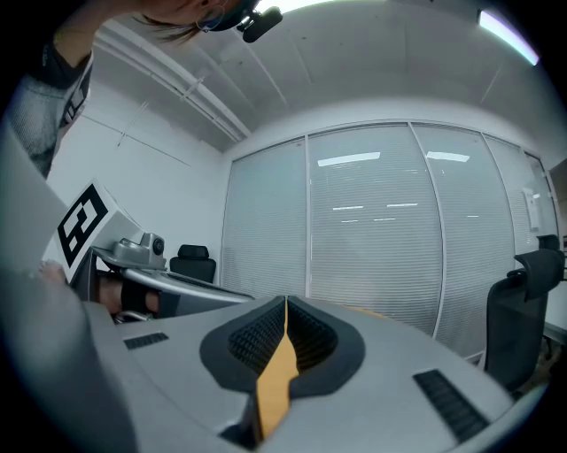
> What's nearer the camera in this picture, the surface at (273,177) or the surface at (261,302)?
The surface at (261,302)
> How far into the scene is the surface at (336,257), counting from the camera? [m]
0.997 meters
> Camera distance of the surface at (408,215)? [m]
0.786 meters
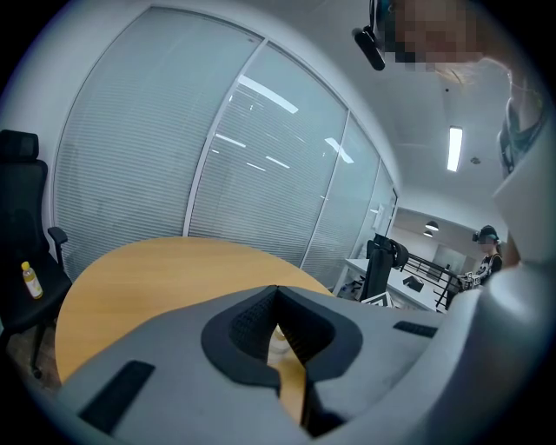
> What's nearer the camera in this picture, the surface at (347,203) or the surface at (283,340)?
The surface at (283,340)
> How far into the scene is the surface at (329,125), counting from the camera? [m]
1.023 meters
> Camera distance of the surface at (208,266)? [m]
0.519 meters
